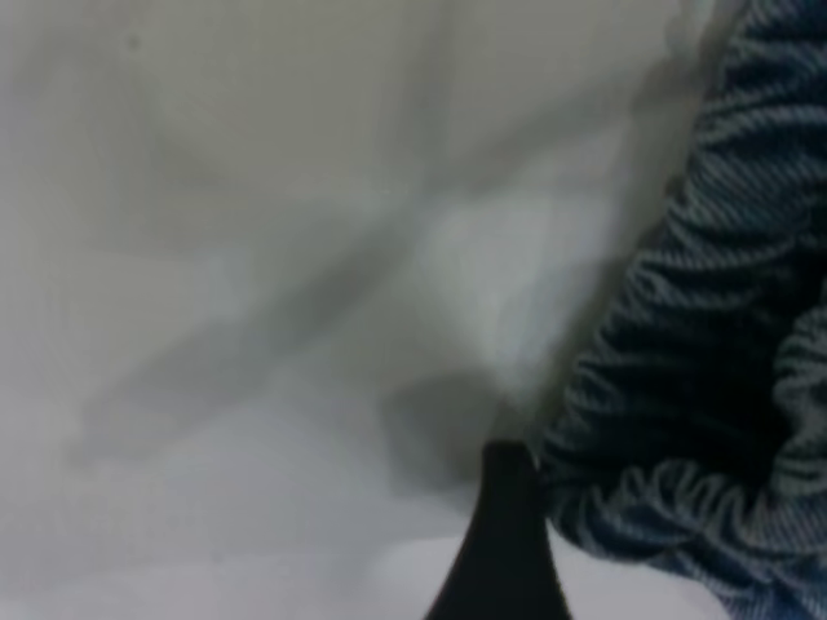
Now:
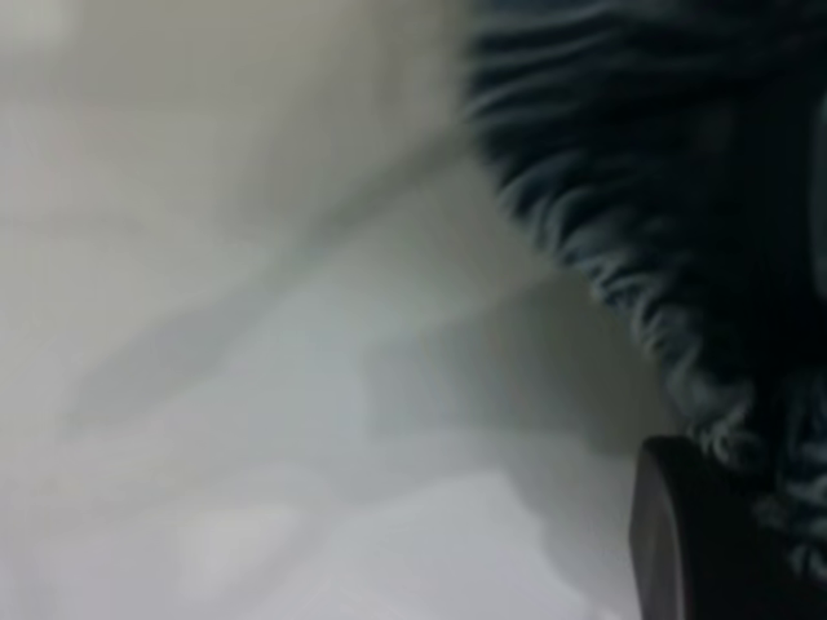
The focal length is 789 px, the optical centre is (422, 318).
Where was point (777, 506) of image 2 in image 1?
on the gripper
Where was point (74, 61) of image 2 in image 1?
out of view
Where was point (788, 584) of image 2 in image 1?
on the gripper
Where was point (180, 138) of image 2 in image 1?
out of view
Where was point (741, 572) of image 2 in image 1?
on the gripper
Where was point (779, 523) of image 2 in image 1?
on the gripper
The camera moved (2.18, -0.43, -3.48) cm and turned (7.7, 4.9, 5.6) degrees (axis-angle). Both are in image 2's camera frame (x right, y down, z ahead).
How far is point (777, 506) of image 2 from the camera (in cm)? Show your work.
Same point in image 1: it moves with the camera, so can't triangulate
Depth by eye ~ 10.4 cm
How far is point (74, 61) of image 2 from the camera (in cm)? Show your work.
Same point in image 1: out of view, so can't triangulate
Depth by eye ~ 11.5 cm
